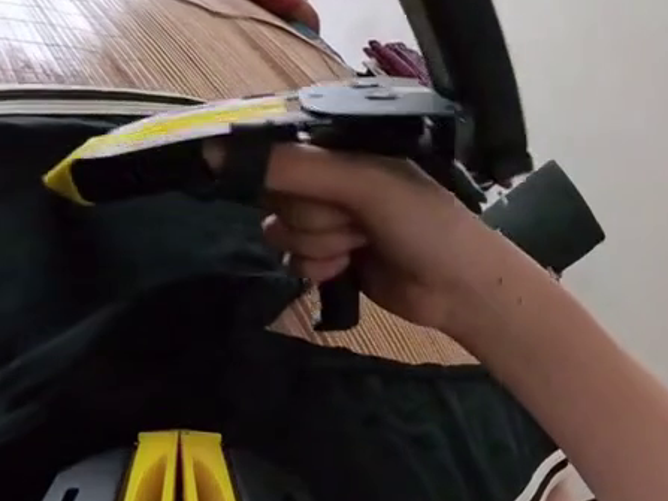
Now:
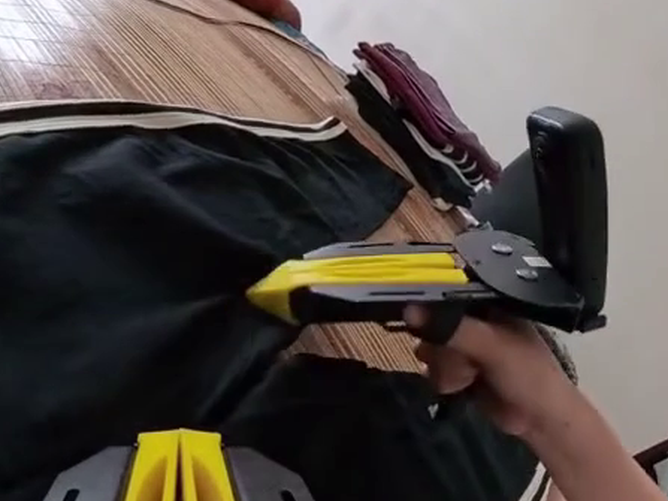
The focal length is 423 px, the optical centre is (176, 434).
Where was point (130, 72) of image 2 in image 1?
[126, 61]
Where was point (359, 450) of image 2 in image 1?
[312, 428]
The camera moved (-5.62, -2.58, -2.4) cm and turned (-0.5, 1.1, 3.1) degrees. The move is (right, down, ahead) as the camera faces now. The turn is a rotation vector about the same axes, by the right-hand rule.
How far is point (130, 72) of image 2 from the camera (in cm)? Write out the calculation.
Same point in image 1: (126, 61)
Lens distortion: too large to triangulate
Depth ≈ 48.2 cm
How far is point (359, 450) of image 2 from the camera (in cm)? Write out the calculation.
Same point in image 1: (312, 428)
Lens distortion: too large to triangulate
Depth ≈ 33.1 cm
